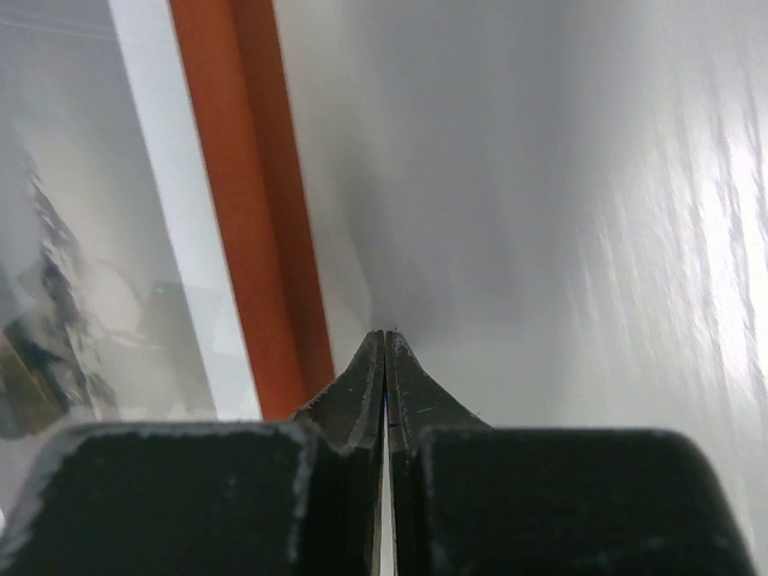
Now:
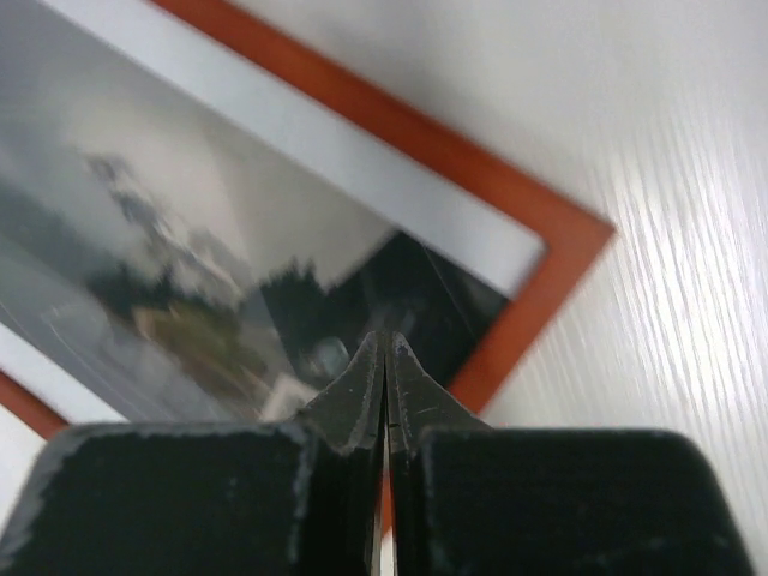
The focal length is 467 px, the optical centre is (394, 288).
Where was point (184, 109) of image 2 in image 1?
out of view
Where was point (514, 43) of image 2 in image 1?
out of view
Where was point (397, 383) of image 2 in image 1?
on the gripper
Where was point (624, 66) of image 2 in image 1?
out of view
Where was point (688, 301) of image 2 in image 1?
out of view
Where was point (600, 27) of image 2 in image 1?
out of view
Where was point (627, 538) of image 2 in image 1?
on the gripper
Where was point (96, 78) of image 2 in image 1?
out of view
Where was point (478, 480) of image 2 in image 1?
on the gripper
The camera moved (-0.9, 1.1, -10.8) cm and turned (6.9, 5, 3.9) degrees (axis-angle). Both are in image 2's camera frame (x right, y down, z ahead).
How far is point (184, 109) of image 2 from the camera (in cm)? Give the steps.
Same point in image 1: out of view, so can't triangulate
Estimated depth ≈ 28.6 cm
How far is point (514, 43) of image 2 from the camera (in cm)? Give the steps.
Same point in image 1: out of view, so can't triangulate
Estimated depth ≈ 22.3 cm
